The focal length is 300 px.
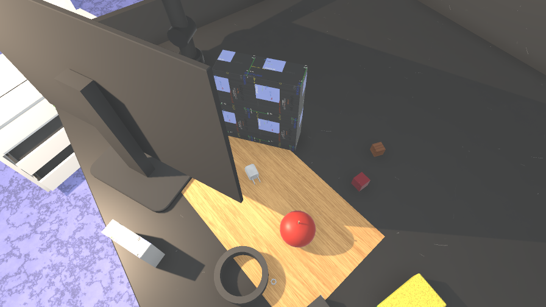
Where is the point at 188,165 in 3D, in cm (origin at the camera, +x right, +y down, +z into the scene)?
(-15.2, 2.1, 54.1)

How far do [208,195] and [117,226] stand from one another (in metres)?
0.183

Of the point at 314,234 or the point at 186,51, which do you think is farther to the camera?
the point at 186,51

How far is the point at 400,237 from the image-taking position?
598 millimetres

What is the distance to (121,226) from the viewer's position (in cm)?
54.0

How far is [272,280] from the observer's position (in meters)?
0.553

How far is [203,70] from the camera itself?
0.951 ft

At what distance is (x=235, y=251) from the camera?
56.3 centimetres

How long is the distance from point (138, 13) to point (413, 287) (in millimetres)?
915

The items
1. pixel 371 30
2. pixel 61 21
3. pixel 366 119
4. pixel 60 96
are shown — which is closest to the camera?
pixel 61 21

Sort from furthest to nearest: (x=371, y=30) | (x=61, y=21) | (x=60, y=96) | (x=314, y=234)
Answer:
(x=371, y=30) > (x=60, y=96) > (x=314, y=234) > (x=61, y=21)

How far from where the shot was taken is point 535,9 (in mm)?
776

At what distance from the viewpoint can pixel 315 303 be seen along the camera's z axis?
1.676 feet

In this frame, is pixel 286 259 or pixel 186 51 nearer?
pixel 286 259

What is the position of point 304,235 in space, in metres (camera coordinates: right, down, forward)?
(0.058, 0.148, 0.545)

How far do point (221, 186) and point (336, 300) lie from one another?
0.949 ft

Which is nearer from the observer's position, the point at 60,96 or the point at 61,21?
the point at 61,21

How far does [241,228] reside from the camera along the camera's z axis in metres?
0.612

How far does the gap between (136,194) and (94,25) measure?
1.317ft

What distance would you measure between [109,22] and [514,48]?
3.681ft

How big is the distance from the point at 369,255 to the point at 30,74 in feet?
2.467

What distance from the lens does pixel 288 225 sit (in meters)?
0.553

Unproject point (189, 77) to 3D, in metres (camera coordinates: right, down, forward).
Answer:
(-0.087, -0.079, 0.312)
